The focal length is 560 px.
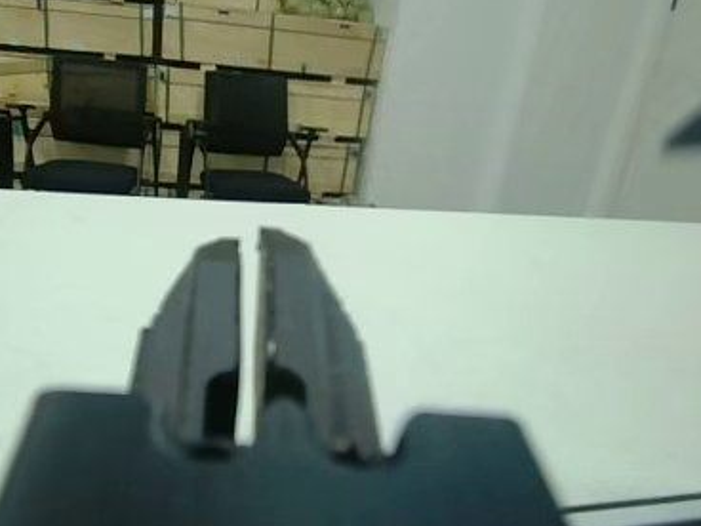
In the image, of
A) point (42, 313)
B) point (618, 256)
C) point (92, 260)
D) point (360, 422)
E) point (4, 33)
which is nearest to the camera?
point (360, 422)

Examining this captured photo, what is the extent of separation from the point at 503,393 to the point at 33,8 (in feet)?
9.93

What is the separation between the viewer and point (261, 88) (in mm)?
2743

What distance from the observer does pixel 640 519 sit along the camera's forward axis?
0.705 feet

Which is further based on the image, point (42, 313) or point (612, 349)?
point (612, 349)

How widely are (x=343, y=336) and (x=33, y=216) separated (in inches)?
20.47

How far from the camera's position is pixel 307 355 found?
8.0 cm

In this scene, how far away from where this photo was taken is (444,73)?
289.3 cm

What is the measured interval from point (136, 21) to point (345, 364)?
3.05 m

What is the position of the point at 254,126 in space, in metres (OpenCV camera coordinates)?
(-0.468, -0.666, 2.749)

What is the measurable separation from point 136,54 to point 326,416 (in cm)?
302.8

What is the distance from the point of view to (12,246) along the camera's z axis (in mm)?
416

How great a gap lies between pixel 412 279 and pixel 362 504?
442 millimetres

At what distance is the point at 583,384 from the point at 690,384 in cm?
7.3

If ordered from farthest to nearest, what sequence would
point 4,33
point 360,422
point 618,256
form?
point 4,33 → point 618,256 → point 360,422

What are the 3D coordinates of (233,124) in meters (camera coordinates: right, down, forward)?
(-0.562, -0.669, 2.702)

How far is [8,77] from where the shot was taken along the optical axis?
8.467ft

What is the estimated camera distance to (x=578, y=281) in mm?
560

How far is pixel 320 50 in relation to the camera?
287.0 cm

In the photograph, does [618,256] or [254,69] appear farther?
[254,69]

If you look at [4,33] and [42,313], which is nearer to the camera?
[42,313]

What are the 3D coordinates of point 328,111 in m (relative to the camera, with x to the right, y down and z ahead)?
(-0.120, -0.782, 2.992)

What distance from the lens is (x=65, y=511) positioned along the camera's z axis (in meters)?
0.04
